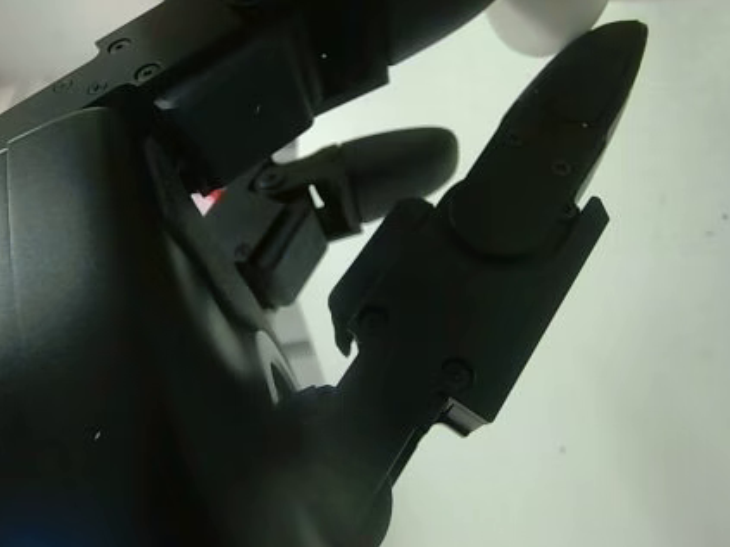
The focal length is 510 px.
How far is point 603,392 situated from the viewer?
0.170 m

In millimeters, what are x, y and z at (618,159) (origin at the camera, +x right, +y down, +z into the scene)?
(67, -30, 143)

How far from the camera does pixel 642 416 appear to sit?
6.20 inches

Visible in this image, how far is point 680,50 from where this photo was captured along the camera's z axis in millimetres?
121

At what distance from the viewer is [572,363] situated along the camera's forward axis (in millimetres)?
180

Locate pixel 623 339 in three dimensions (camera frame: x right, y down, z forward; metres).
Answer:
(0.073, 0.018, 0.157)

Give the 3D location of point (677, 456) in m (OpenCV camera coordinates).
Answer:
(0.083, 0.049, 0.150)

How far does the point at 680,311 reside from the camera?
0.452ft

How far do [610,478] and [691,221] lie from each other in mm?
90

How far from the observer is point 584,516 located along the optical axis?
0.193 meters

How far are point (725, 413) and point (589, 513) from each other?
7.5 centimetres

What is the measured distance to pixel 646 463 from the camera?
16.0cm

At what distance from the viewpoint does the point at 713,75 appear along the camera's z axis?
0.380ft

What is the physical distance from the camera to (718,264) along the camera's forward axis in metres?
0.126
